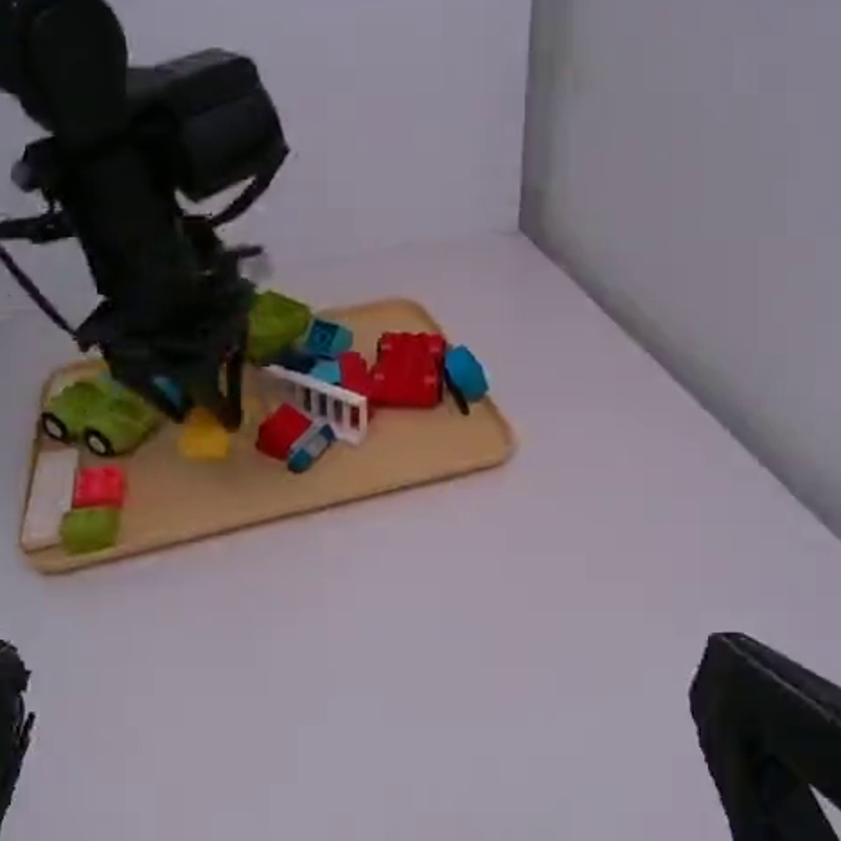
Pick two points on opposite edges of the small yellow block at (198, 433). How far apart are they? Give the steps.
Real span ≈ 3.5 cm
Opposite edges: (180, 433), (229, 433)
Span in the image = 229 − 180 = 49 px
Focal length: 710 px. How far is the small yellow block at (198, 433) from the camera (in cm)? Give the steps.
Depth = focal length × real span ÷ span in the image = 710 × 3.5 ÷ 49 = 50.7 cm
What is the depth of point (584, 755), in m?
0.368
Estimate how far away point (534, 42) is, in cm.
78.2
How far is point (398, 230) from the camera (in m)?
0.843
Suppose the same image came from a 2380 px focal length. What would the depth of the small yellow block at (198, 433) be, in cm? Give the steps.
Depth = focal length × real span ÷ span in the image = 2380 × 3.5 ÷ 49 = 170.0 cm
